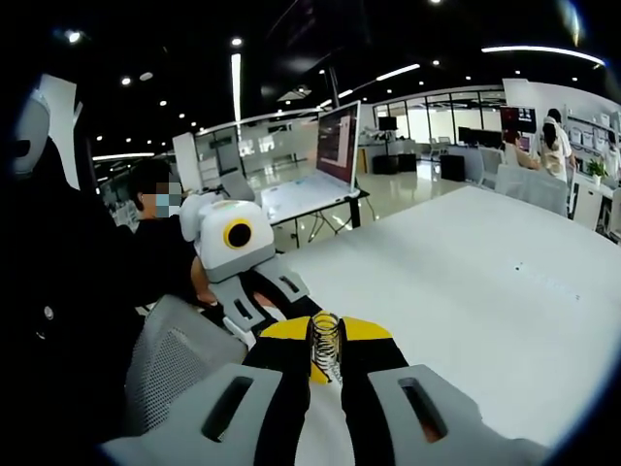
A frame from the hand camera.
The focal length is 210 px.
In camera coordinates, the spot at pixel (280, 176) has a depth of 4.77 m.
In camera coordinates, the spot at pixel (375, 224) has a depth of 0.70 m.
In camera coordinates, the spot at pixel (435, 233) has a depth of 0.57 m.
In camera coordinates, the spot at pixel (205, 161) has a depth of 4.77 m.
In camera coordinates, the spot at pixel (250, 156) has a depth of 5.05 m.
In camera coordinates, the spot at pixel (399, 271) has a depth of 0.45 m.
